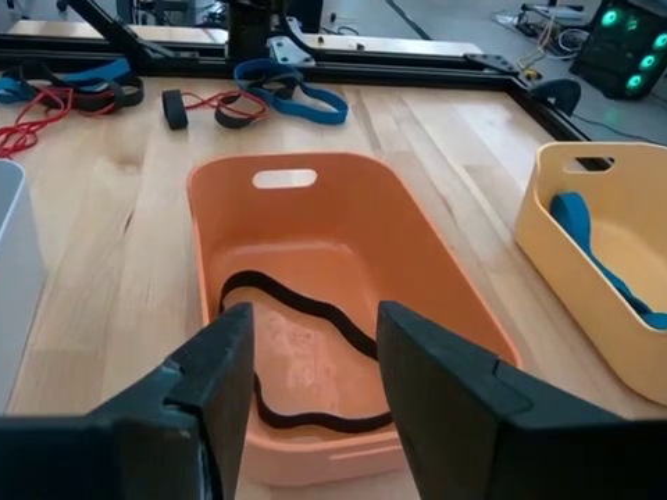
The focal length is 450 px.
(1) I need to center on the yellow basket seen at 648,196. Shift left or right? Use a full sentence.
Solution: To bring the tool in line with the yellow basket seen at 648,196, nudge it right.
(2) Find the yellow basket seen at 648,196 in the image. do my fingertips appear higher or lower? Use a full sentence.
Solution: In the image, the fingertips appear lower than the yellow basket seen at 648,196.
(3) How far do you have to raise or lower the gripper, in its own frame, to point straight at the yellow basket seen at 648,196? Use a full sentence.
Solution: The up/down move of the end effector in its own frame that lines it up with the yellow basket seen at 648,196 is 4cm down.
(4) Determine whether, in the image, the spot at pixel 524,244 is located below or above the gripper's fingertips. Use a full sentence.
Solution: In the image, the spot at pixel 524,244 is above the gripper's fingertips.
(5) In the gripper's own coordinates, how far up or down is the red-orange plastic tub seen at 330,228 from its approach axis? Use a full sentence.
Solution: For the arm to point straight at the red-orange plastic tub seen at 330,228, its up/down shift in the gripper's own frame is 6cm down.
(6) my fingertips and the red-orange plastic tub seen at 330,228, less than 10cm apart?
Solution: No.
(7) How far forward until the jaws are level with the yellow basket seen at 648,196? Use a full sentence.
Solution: The along-axis distance from the fingertips to the yellow basket seen at 648,196 works out to 28cm.
